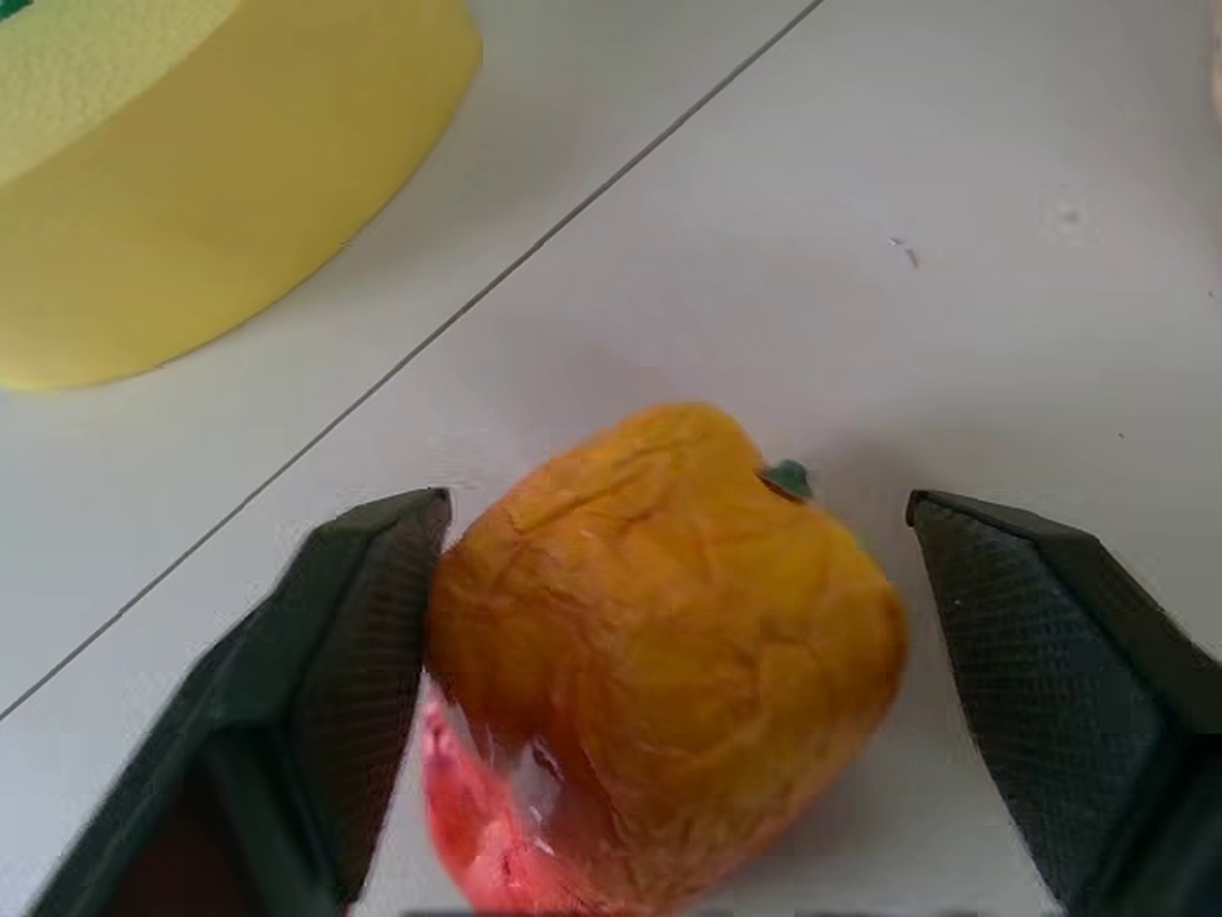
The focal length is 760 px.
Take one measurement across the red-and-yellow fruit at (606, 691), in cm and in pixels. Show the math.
Actual size ≈ 6.2 cm
Opposite edges: (430, 838), (825, 512)
Apparent size = √((825 - 430)² + (838 - 512)²) = 512 px
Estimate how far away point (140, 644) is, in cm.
13.9
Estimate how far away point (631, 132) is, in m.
0.15
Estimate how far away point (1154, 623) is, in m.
0.06
